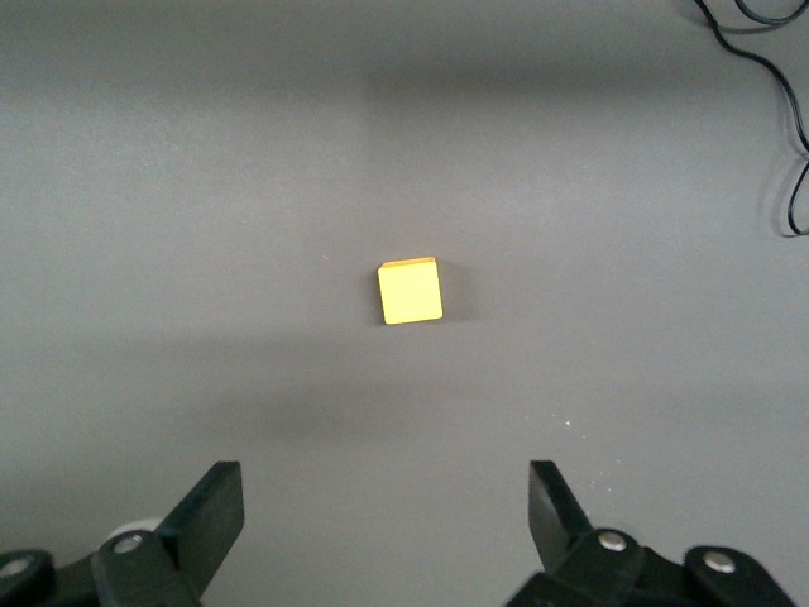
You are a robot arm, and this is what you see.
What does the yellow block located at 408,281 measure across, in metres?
0.051 metres or so.
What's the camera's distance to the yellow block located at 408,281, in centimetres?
Around 42.3 centimetres.
